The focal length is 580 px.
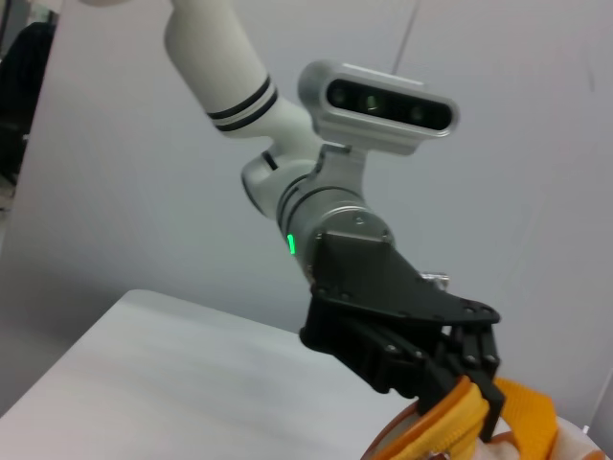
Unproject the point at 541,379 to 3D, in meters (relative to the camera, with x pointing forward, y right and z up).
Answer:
(0.856, 0.335, -0.216)

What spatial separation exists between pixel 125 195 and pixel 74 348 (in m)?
0.25

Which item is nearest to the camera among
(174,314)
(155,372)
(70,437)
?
(70,437)

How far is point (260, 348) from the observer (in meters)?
0.70

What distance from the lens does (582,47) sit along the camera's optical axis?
76.7 cm

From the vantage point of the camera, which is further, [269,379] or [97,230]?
[97,230]

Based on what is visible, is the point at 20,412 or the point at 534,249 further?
the point at 534,249

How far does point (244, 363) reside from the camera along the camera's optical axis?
0.65 meters

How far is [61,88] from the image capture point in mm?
716

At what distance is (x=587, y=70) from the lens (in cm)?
77.4

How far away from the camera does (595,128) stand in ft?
2.59

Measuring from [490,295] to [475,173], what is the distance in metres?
0.18

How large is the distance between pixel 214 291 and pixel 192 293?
28mm

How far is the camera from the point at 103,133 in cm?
73.0

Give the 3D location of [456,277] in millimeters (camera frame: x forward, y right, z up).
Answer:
(816, 201, -65)

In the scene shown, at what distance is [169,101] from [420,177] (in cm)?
34.1

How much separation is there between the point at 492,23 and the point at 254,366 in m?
0.52

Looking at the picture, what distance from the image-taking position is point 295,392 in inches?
24.51

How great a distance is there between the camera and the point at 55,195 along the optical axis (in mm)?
740

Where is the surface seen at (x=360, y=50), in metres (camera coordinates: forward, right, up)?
(0.743, 0.061, 0.231)

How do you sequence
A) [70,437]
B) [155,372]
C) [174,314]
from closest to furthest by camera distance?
1. [70,437]
2. [155,372]
3. [174,314]

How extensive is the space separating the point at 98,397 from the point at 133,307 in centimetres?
20.6

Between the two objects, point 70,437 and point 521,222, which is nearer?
point 70,437
